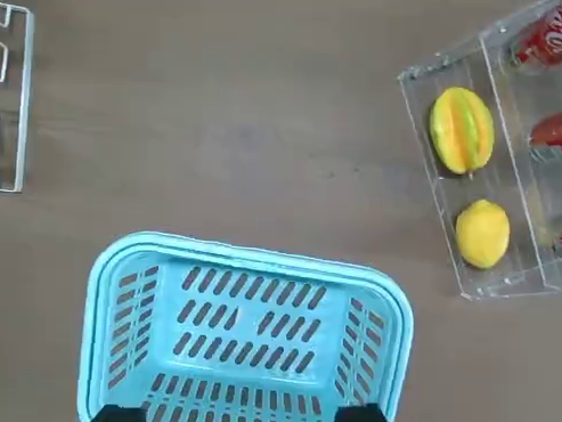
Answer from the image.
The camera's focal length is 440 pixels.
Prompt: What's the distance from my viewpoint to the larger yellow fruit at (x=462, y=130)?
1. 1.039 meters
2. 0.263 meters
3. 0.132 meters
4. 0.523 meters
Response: 4

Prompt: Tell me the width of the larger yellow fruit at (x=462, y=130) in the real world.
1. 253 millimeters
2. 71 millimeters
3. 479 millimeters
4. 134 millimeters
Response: 2

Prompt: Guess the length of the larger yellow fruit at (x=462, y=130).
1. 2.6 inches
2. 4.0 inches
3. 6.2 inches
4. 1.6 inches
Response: 2

